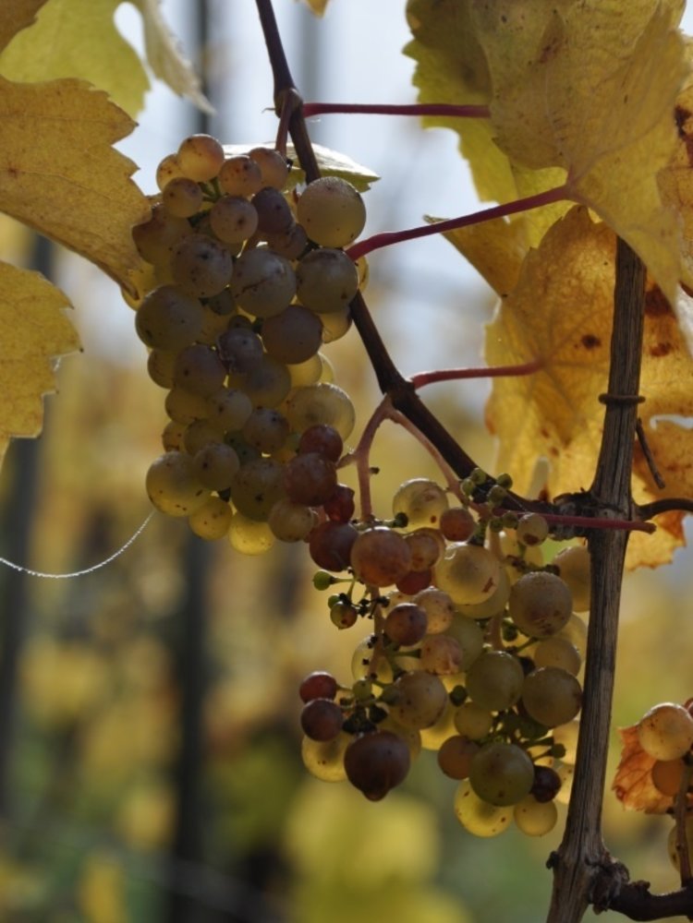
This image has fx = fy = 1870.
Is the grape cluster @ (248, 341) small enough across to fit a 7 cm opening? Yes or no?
Yes

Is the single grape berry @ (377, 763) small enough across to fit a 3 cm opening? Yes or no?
Yes

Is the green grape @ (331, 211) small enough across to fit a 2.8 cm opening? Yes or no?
Yes

